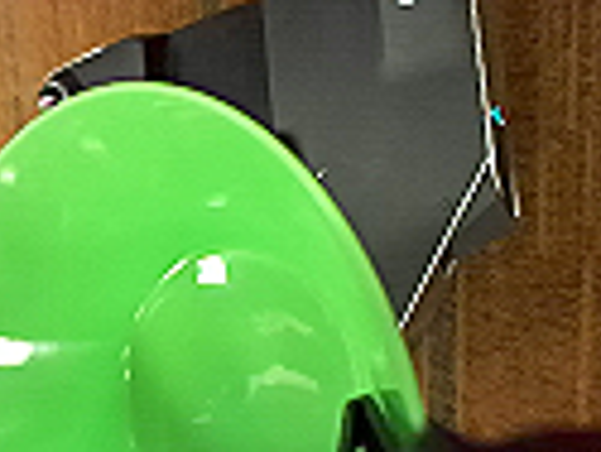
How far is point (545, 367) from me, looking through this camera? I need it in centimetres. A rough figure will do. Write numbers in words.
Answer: sixty-seven centimetres
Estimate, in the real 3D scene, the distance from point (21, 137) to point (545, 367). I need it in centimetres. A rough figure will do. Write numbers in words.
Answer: seventy-four centimetres
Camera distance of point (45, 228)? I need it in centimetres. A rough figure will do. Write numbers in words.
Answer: eighteen centimetres
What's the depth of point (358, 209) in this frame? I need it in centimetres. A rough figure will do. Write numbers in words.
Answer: forty-six centimetres
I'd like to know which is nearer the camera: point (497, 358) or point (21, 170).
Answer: point (21, 170)
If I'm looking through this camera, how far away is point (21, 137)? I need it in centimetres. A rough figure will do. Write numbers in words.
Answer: seventeen centimetres
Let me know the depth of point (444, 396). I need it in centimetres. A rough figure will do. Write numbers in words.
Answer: seventy-four centimetres
